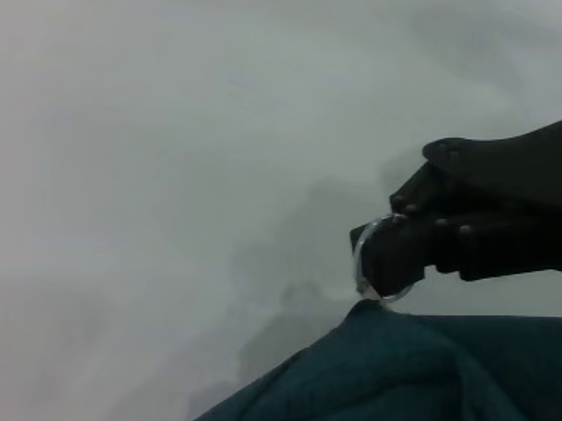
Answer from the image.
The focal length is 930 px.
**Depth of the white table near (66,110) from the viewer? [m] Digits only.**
0.456

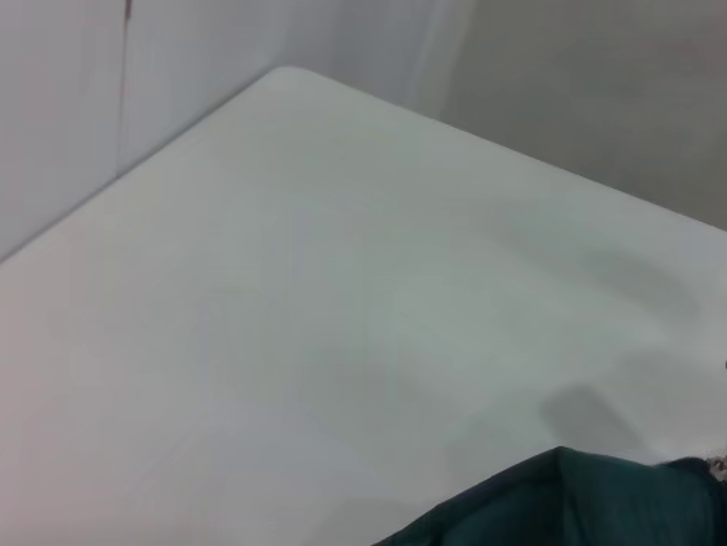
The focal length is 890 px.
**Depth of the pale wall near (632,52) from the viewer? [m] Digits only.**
1.351

